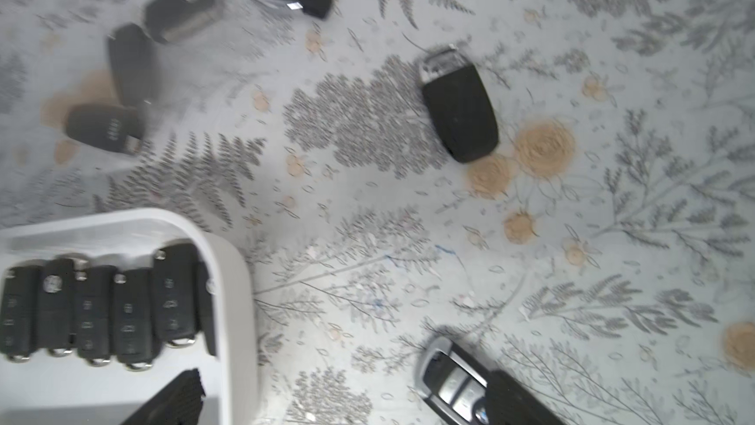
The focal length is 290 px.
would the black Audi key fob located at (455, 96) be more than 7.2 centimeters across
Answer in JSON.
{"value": false}
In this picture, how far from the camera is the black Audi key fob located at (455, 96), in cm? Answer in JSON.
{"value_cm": 20.4}
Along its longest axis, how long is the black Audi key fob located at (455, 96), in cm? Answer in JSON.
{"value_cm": 7.7}
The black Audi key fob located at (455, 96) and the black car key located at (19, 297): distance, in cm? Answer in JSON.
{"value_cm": 35.7}
